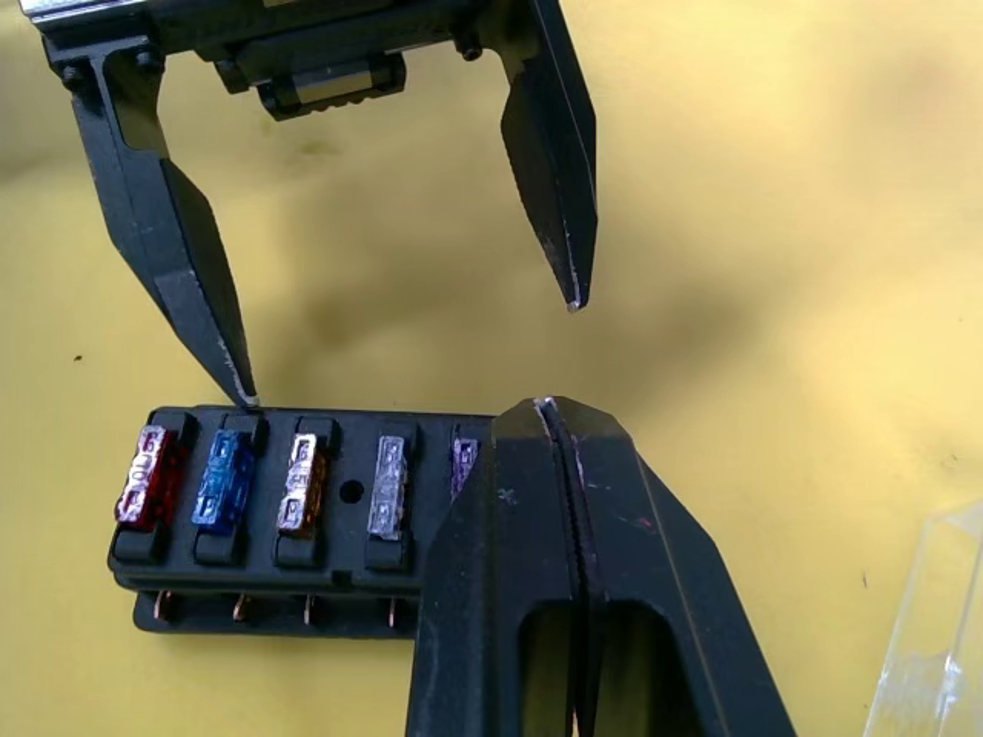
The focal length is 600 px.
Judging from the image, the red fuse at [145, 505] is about 20 millimetres long.
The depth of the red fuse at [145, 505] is 113 millimetres.
